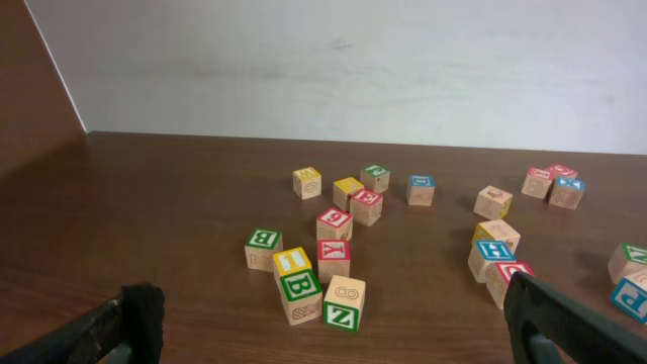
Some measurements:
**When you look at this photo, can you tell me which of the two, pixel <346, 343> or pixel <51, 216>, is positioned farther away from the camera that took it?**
pixel <51, 216>

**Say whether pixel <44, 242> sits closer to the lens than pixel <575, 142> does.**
Yes

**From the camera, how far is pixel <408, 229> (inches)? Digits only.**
15.6

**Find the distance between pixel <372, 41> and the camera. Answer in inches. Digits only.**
21.0

